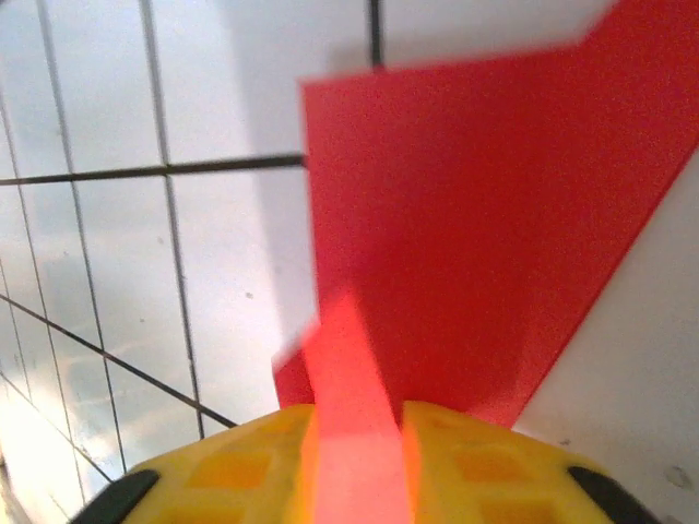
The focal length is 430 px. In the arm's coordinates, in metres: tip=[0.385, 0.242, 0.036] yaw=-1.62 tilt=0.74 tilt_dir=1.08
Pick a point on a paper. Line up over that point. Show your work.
Paper: pixel (470, 218)
Where the gripper would land: (395, 401)
Error right in the image: about 0.018 m
Error up in the image: about 0.044 m
Image right, in the arm's axes = (cos(yaw), sin(yaw)) = (cos(-1.62), sin(-1.62)) = (-0.049, -0.999)
Image up, in the arm's axes = (-sin(yaw), cos(yaw)) = (0.999, -0.049)
Move = error right * image right + error up * image up = 0.018 * (-0.049, -0.999) + 0.044 * (0.999, -0.049) = (0.043, -0.020) m
Goal = tip + move = (0.385, 0.242) + (0.043, -0.020) = (0.428, 0.222) m
Distance to move = sqrt(0.043^2 + (-0.020)^2) = 0.047 m
Lined up before moving (within 0.02 m)? 0.047 >= 0.02, so no
